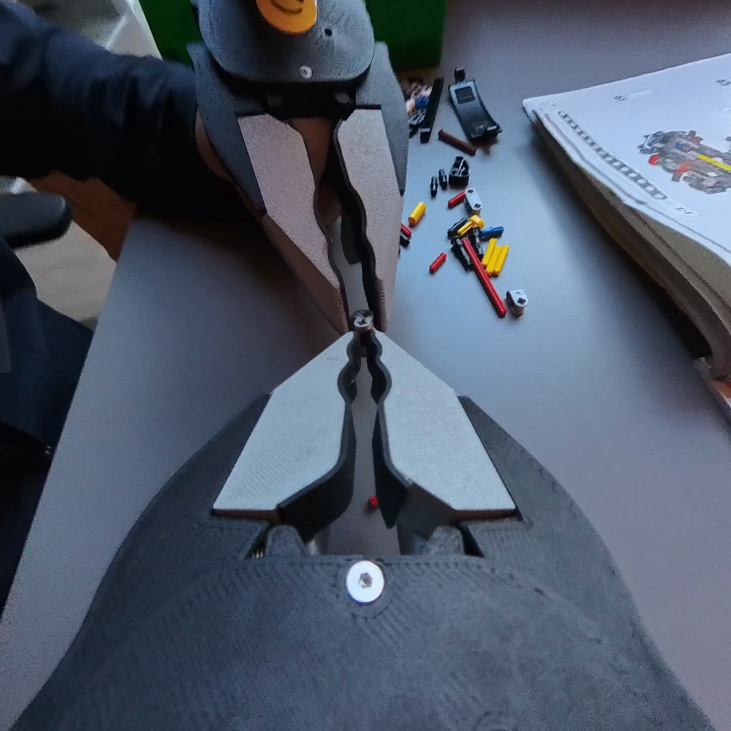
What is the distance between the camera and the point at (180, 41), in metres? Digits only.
0.308
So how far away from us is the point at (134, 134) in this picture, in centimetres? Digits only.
23.0
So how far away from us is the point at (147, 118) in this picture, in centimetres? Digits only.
22.4
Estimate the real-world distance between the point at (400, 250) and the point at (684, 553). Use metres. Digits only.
0.210
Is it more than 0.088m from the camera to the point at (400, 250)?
yep
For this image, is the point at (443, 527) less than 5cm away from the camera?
nope
